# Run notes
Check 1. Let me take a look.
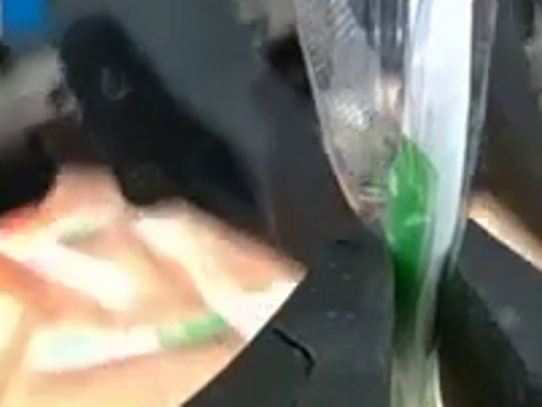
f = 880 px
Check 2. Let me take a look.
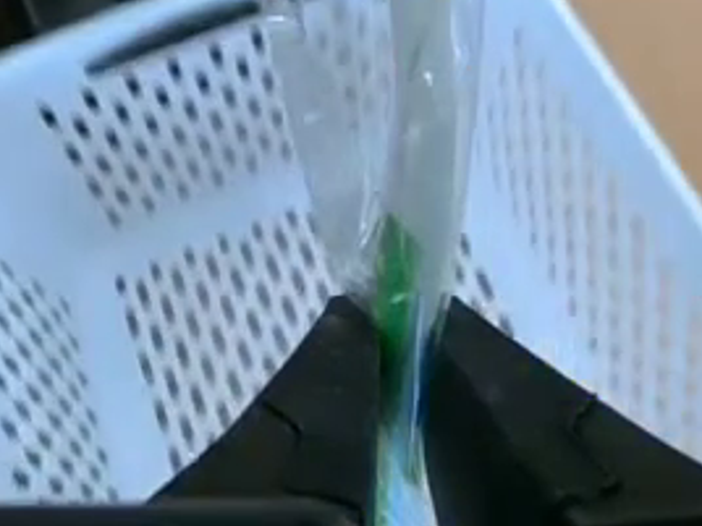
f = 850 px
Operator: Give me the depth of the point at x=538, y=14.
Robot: Maybe 18.4 cm.
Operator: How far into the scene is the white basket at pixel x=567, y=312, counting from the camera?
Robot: That's 23.8 cm.
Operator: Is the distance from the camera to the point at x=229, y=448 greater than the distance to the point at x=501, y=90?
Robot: No.
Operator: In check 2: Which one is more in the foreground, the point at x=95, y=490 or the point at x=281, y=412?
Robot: The point at x=281, y=412, it seems.
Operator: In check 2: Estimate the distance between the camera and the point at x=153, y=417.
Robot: That's 23.1 cm.
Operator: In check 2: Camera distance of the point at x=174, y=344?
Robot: Maybe 23.7 cm.
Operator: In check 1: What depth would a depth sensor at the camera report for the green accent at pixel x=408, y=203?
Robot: 9.6 cm from the camera.
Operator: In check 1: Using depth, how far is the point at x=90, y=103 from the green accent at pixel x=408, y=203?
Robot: Just about 8.2 cm.
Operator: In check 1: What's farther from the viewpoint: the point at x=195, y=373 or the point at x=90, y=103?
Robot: The point at x=195, y=373 is further.
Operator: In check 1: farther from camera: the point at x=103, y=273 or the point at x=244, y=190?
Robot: The point at x=103, y=273.
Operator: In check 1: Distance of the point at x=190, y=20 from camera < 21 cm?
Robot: Yes.
